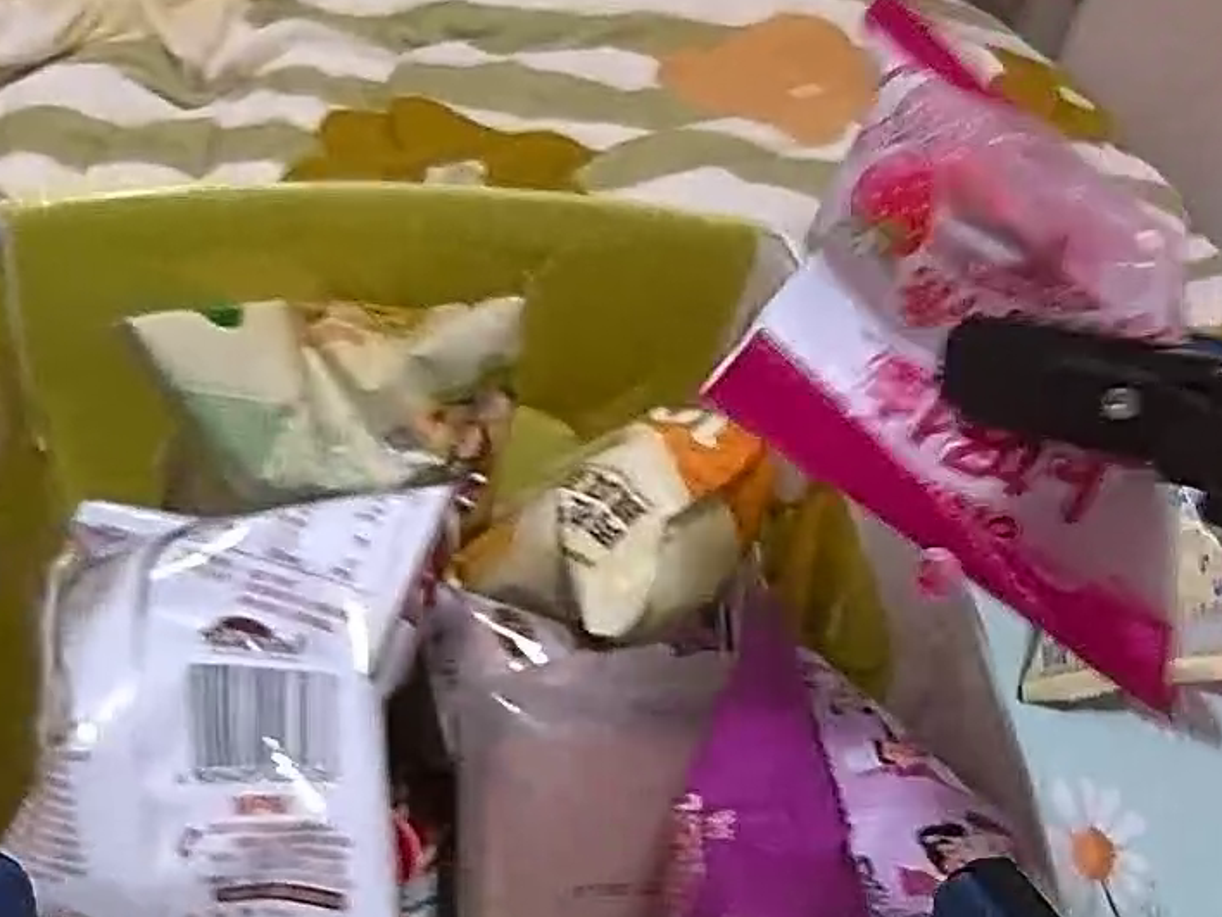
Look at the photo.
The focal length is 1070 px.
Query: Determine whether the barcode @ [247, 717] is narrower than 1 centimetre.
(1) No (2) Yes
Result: 1
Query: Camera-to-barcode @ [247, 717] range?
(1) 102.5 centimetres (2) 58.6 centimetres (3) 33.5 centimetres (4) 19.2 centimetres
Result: 4
